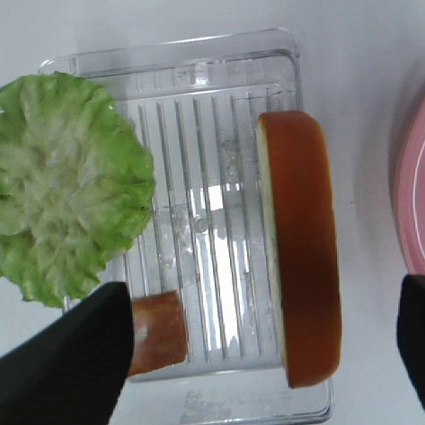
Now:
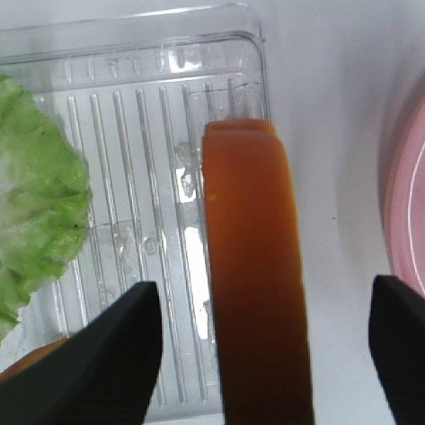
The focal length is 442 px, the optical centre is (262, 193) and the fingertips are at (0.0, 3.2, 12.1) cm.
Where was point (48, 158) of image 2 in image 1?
[124, 152]
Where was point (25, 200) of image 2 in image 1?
[106, 185]
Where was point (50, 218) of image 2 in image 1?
[124, 200]
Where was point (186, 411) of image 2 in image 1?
[228, 368]
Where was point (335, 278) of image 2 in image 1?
[354, 253]
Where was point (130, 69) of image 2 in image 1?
[189, 81]
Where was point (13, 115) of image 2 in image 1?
[100, 117]
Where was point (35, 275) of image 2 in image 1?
[110, 247]
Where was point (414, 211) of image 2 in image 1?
[418, 196]
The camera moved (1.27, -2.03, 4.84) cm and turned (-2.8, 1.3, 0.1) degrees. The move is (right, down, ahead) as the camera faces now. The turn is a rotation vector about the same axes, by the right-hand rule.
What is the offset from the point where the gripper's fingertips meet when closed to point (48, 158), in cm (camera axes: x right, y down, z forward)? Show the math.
In image 1: (124, 152)
Lens distortion: small
With the camera's turn undone = (124, 152) rotated by (2.8, -1.3, -0.1) degrees = (112, 130)
Disparity in x = 112 − 48 = 64 px
Pixels from centre = 112 − 262 = -150 px
Depth = (focal length × move right − pixels from centre × move ahead) ÷ disparity = (442 × 1.27 − (-150) × 4.84) ÷ 64 = (561.34 − (-726)) ÷ 64 = 1287.34 ÷ 64 = 20.1 cm
Right of the camera = (x − centre x) × depth ÷ focal length = (48 − 262) × 20.1 ÷ 442 = -9.7 cm
Down from the camera = (y − centre y) × depth ÷ focal length = (158 − 193) × 20.1 ÷ 442 = -1.6 cm
From the fingertips = (right, down, depth) − fingertips = (-9.7, -1.6, 20.1) − (0.0, 3.2, 12.1) = (-9.7, -4.8, 8.0) cm
If I closed now, would that point be between the fingertips? no
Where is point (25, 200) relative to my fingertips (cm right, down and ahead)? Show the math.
In image 1: (106, 185)
Lens distortion: small
With the camera's turn undone = (106, 185) rotated by (2.8, -1.3, -0.1) degrees = (94, 163)
Disparity in x = 94 − 25 = 69 px
Pixels from centre = 94 − 262 = -168 px
Depth = (focal length × move right − pixels from centre × move ahead) ÷ disparity = (442 × 1.27 − (-168) × 4.84) ÷ 69 = (561.34 − (-813.12)) ÷ 69 = 1374.46 ÷ 69 = 19.9 cm
Right of the camera ≈ -10.5 cm
Down from the camera ≈ 0.3 cm
From the fingertips = (right, down, depth) − fingertips = (-10.5, 0.3, 19.9) − (0.0, 3.2, 12.1) = (-10.5, -2.9, 7.8) cm
If I closed now, would that point be between the fingertips? no
